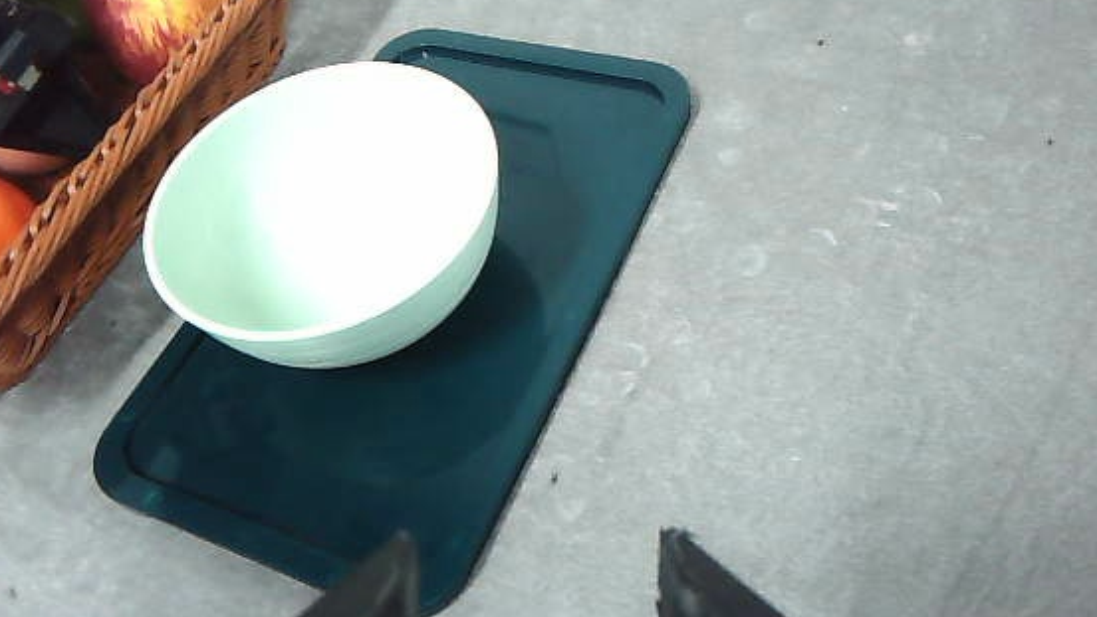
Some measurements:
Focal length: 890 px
| the bowl width estimate | 124 mm |
| viewer distance to the bowl | 370 mm |
